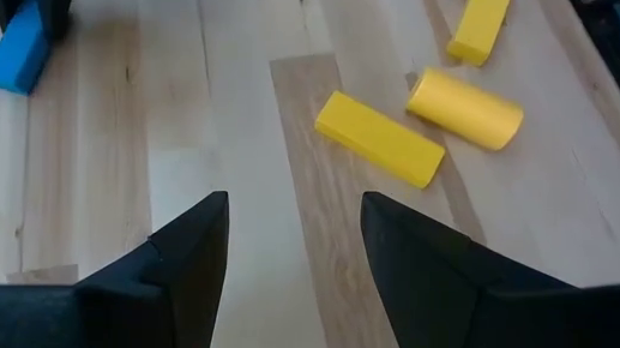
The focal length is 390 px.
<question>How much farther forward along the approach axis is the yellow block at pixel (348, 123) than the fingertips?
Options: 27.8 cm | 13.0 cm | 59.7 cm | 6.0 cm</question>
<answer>13.0 cm</answer>
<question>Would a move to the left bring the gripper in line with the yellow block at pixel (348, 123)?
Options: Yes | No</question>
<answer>No</answer>
